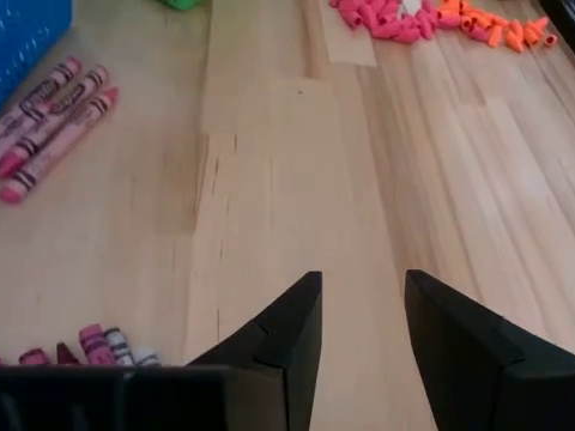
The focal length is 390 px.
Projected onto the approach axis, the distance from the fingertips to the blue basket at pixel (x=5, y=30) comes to 12cm.
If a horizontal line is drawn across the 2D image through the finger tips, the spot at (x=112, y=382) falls below it.
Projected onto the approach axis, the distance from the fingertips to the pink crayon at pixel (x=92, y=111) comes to 13cm.
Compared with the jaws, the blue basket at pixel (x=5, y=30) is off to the left.
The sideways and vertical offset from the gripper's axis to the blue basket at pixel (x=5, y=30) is 18cm to the left and 8cm up.
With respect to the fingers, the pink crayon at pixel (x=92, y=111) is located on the left.
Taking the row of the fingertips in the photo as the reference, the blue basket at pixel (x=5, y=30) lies above it.
